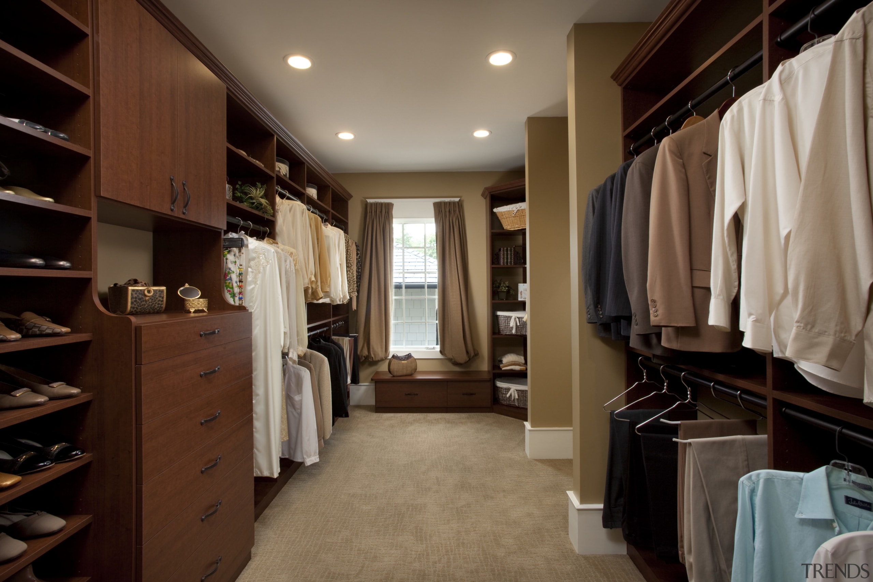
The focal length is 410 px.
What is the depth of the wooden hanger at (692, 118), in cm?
148.6
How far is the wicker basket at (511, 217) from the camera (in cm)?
417.2
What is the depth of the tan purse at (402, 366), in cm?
442.6
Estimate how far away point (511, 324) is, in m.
4.254
